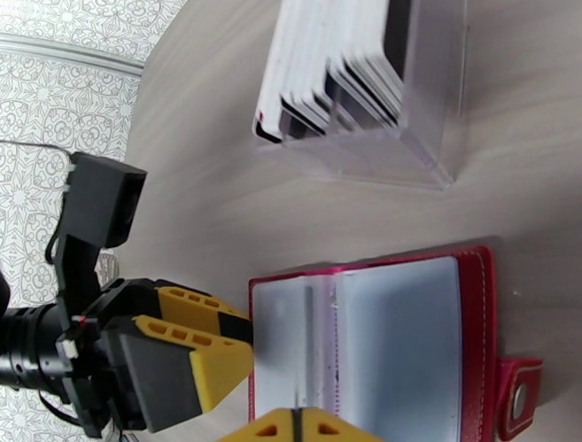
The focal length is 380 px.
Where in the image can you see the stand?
(430, 144)

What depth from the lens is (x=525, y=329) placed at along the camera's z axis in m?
0.102

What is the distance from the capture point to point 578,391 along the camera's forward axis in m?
0.081

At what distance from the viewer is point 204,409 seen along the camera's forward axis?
160mm

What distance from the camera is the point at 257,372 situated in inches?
8.20

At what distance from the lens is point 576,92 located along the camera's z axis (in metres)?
0.094

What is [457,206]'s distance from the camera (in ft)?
0.434

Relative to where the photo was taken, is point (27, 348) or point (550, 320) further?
point (27, 348)

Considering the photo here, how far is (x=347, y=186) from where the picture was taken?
182 mm

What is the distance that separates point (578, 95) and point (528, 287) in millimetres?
72

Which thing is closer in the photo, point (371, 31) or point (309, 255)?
point (371, 31)

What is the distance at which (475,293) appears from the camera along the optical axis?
0.369ft

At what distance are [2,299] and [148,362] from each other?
0.109m

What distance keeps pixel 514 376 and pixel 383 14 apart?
0.108m

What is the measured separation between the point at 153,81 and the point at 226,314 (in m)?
0.510

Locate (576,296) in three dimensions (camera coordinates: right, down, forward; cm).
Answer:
(9.1, 2.3, 9.0)

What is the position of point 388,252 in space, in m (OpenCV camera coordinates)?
(0.042, 0.013, 0.157)

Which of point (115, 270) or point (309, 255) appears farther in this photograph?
point (115, 270)
